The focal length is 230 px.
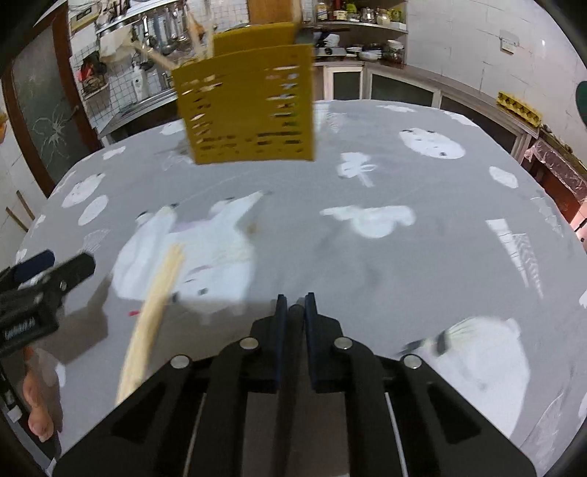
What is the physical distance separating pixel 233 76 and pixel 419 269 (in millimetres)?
236

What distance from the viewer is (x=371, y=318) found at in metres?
0.125

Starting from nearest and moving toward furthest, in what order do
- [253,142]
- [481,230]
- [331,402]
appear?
[331,402] < [481,230] < [253,142]

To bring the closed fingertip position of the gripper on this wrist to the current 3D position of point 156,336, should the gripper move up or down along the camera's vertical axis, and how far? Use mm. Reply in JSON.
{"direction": "down", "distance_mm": 28}

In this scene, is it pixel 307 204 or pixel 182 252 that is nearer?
pixel 182 252

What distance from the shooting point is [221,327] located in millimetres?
127

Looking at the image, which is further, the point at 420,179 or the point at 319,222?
the point at 420,179

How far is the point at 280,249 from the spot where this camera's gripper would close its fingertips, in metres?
0.046

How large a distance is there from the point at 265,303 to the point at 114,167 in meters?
0.394

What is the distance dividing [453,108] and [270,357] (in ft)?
4.265

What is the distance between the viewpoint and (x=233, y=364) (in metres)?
0.063

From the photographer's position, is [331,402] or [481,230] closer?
[331,402]

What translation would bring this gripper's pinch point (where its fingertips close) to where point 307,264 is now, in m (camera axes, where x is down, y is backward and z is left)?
(-0.021, -0.024, -0.008)

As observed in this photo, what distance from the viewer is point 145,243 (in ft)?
0.581

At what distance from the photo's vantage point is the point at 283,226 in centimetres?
17.7

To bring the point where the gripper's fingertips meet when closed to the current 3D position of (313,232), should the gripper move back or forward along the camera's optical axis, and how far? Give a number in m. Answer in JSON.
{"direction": "forward", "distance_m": 0.042}

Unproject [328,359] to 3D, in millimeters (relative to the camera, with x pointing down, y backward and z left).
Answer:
(41, -70, -12)

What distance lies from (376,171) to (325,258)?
123 mm

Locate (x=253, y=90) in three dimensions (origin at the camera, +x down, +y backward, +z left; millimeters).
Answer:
(-148, -185, 41)

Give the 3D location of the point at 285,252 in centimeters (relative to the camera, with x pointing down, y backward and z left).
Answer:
(0.9, -16.0, 0.6)

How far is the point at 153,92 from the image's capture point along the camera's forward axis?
99.1 cm

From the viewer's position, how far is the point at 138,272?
0.156 metres

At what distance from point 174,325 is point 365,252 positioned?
141 mm

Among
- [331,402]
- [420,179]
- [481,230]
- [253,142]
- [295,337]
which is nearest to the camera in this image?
[331,402]

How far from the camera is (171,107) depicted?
0.802 metres

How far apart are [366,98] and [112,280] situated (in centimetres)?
157.5

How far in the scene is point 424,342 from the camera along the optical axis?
0.360ft
